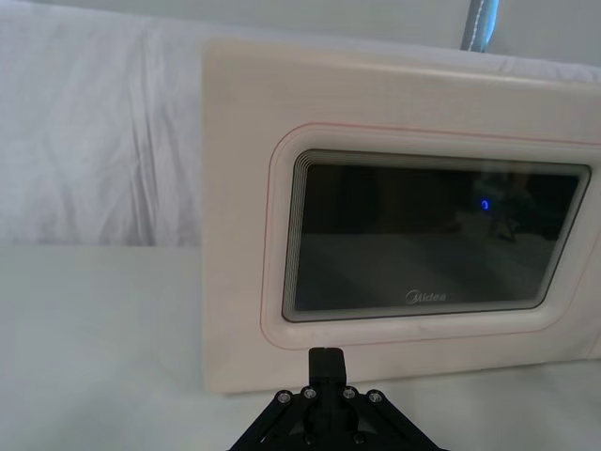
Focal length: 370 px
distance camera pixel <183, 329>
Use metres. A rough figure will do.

The depth is 0.36 m.

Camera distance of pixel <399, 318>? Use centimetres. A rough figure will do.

29 cm or so.

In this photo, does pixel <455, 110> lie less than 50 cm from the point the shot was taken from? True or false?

True

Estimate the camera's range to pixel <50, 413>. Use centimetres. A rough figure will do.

Maybe 27 cm.

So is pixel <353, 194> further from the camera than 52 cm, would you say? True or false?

False

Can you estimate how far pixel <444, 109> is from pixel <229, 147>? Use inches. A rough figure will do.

I'd say 5 in.

